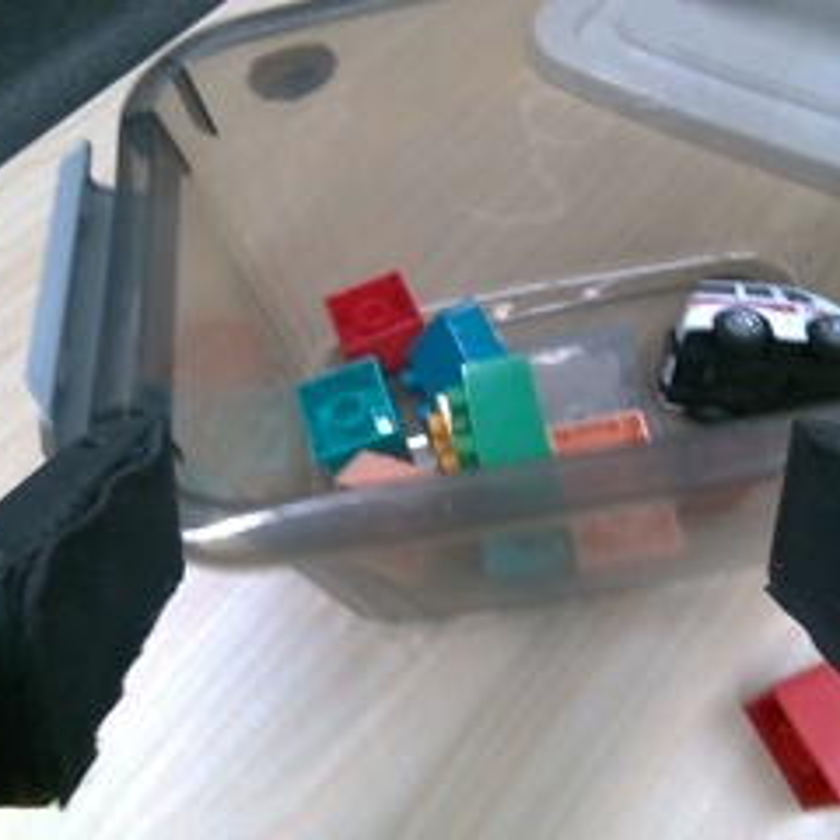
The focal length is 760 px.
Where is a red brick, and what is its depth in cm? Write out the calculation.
Pixel: (379, 316)
Endpoints: (337, 342), (416, 313)
Size in pixels = sqrt((416 - 337)**2 + (342 - 313)**2) = 84 px
Actual size ~ 3.2 cm
Distance = focal length * actual size / size in pixels = 760 * 3.2 / 84 = 29.0 cm
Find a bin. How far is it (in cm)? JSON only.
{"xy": [159, 229], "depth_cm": 19.0}
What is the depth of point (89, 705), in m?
0.074
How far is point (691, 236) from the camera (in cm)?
31.6
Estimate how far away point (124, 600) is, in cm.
8.1
